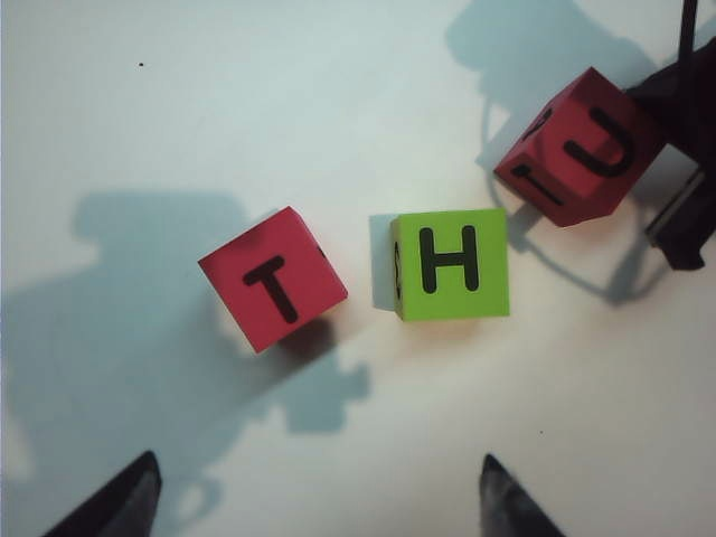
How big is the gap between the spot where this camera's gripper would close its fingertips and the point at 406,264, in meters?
0.150

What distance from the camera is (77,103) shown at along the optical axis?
0.281 meters

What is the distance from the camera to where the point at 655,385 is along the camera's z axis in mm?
291

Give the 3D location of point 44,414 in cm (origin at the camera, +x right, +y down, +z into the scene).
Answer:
(-17.8, 8.0, 28.1)

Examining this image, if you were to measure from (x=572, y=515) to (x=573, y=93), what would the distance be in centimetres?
22.9

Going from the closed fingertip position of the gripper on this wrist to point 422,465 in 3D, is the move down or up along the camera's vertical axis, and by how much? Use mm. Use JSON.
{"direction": "down", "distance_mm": 73}

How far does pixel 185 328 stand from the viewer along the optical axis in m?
0.283

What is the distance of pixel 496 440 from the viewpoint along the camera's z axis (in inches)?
11.36

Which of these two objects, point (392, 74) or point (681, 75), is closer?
point (681, 75)

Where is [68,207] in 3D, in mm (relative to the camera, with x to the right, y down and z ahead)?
(-164, -34, 281)

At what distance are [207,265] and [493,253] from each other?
0.133m

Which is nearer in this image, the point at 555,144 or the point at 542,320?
the point at 555,144

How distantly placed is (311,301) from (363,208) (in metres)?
0.075

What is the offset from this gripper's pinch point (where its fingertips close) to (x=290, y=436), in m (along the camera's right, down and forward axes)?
(-0.034, 0.056, 0.190)

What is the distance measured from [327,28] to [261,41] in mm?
37

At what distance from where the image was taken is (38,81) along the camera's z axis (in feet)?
0.918

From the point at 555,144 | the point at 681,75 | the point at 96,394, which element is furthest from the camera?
the point at 96,394

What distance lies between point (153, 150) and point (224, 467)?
0.180 metres

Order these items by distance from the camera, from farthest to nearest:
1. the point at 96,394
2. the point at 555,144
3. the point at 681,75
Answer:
the point at 96,394
the point at 555,144
the point at 681,75

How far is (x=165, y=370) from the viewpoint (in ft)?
0.928

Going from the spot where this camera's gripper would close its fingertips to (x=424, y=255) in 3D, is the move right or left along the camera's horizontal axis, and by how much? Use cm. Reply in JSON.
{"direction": "right", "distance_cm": 3.6}

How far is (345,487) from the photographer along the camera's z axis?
286 millimetres

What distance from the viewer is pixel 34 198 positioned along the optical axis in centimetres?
28.0

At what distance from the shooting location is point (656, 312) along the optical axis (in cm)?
29.1

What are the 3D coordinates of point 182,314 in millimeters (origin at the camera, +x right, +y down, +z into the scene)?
(-103, 25, 283)

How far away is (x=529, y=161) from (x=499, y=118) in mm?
56

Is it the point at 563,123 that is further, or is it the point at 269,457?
the point at 269,457
